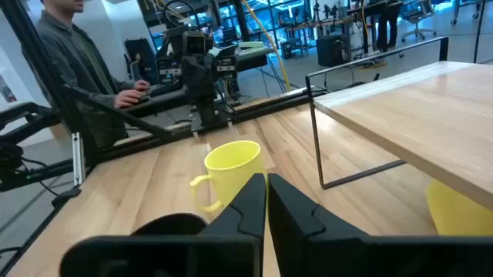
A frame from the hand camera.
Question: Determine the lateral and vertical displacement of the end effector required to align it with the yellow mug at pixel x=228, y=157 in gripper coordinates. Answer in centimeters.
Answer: The gripper should go 3.7 centimeters left and 10.6 centimeters down.

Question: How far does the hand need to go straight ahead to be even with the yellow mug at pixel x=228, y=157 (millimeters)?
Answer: 265 millimeters forward.

